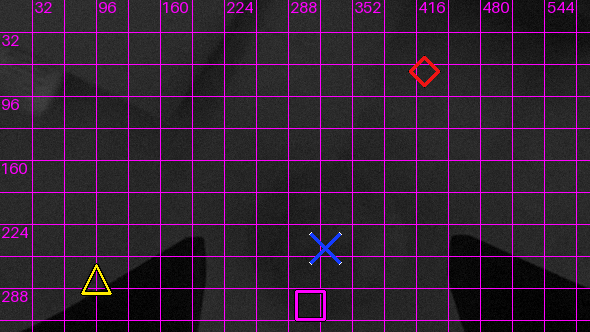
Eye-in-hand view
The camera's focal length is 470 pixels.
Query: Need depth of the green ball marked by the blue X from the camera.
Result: approx. 4.7 in
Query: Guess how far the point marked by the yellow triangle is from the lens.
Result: approx. 6.5 in
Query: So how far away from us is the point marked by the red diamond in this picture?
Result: approx. 6.3 in
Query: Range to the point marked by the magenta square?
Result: approx. 4.6 in
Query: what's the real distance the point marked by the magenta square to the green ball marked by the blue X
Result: approx. 0.6 in
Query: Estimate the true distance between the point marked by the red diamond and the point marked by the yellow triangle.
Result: approx. 5.4 in
